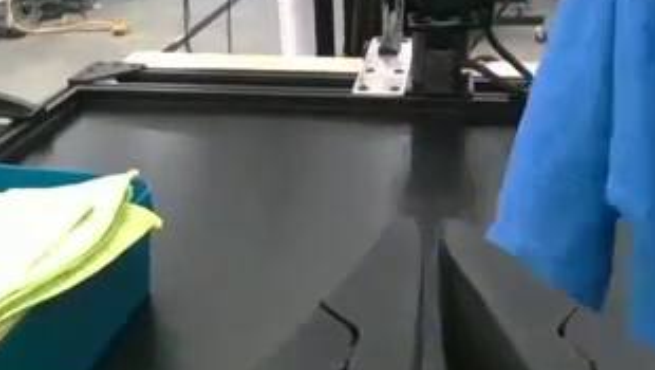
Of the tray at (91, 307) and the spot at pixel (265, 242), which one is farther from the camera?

spot at pixel (265, 242)

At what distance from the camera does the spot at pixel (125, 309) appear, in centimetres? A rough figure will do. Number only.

40

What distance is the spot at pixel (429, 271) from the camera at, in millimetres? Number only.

429

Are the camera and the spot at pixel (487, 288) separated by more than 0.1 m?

No.

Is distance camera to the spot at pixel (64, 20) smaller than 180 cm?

No.

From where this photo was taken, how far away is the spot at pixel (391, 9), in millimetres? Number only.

668

